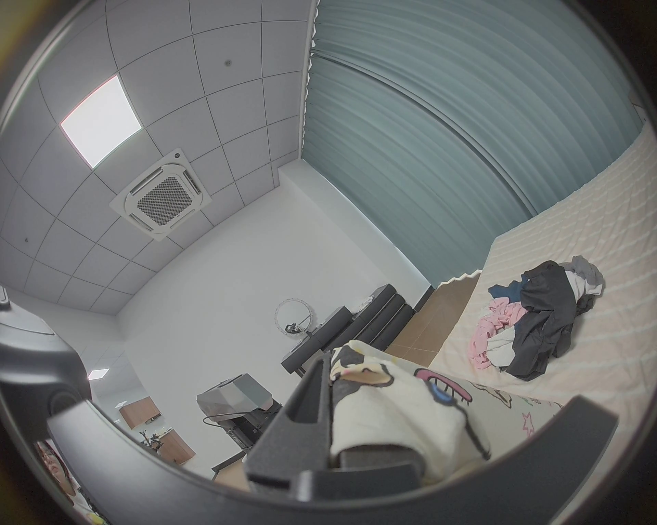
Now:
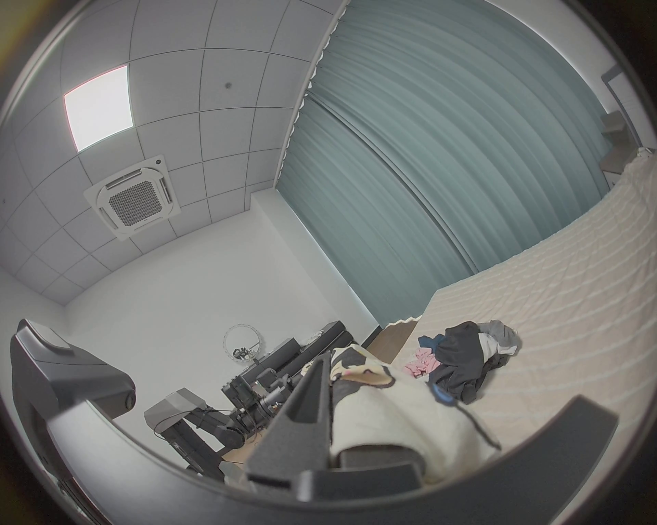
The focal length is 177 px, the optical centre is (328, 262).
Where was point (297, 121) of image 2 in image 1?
[310, 83]
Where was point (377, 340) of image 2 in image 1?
[429, 302]
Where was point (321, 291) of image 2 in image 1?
[367, 255]
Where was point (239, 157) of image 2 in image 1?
[257, 133]
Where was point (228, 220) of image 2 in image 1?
[260, 200]
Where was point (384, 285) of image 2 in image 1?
[434, 241]
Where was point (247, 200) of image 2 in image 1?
[276, 175]
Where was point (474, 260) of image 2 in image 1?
[531, 201]
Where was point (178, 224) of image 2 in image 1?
[212, 213]
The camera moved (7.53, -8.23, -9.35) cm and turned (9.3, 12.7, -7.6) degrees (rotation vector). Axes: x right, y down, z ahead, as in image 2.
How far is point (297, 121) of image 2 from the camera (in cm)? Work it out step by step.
Match in image 1: (310, 83)
Lens distortion: too large to triangulate
Depth ≈ 187.3 cm
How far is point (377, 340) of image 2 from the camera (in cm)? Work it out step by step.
Match in image 1: (429, 302)
Lens distortion: too large to triangulate
Depth ≈ 230.6 cm
